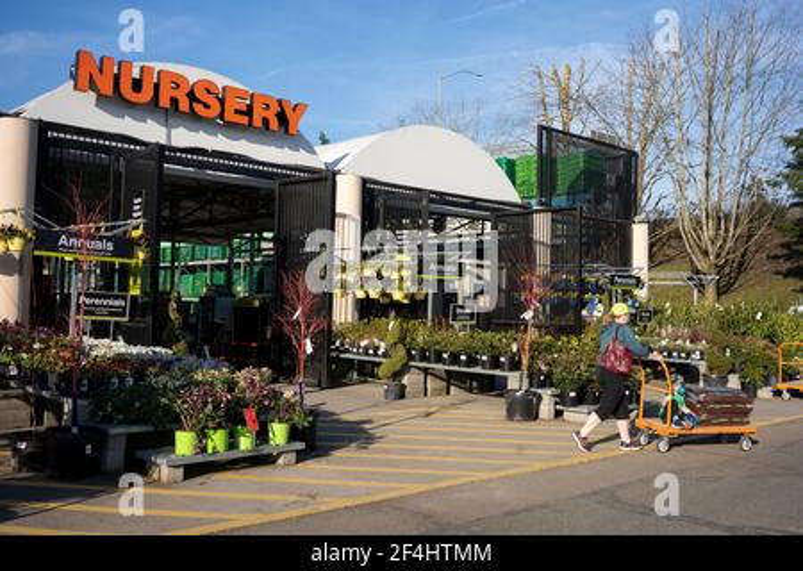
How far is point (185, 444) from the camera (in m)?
8.156
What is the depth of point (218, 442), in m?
8.391
